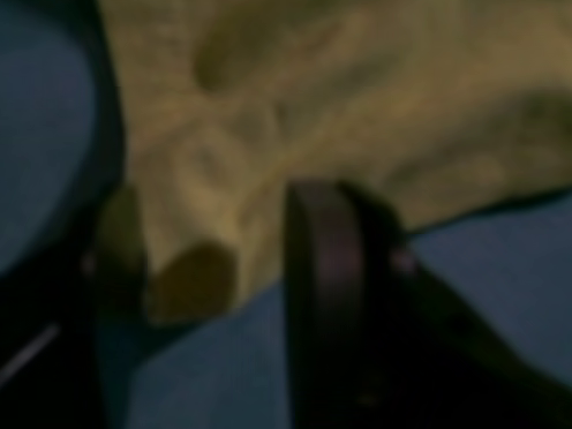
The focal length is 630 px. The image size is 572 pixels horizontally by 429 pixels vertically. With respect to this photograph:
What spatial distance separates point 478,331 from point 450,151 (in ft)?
0.263

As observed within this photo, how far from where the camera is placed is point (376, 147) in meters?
0.146

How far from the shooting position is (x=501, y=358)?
0.237 ft

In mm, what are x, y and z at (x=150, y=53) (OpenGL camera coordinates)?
(-32, 37, -147)

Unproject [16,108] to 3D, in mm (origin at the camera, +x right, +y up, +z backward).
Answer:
(-64, 25, -147)

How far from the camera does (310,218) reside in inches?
3.53

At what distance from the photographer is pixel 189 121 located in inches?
5.41

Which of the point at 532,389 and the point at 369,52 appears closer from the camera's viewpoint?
the point at 532,389

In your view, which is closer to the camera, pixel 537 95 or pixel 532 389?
pixel 532 389

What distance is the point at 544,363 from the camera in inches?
6.21

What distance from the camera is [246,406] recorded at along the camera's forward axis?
15.1cm

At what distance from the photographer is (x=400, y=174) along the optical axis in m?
0.148

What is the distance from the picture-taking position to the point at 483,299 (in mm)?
156

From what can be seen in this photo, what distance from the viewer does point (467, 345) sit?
0.073 meters

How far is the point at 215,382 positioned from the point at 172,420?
1.4cm

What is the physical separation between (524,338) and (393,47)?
7.7 centimetres

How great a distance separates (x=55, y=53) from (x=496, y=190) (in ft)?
0.355

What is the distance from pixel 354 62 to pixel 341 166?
0.078 feet

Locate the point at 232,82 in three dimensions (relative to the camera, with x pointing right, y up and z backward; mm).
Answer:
(-13, 29, -146)

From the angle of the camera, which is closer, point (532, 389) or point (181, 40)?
point (532, 389)
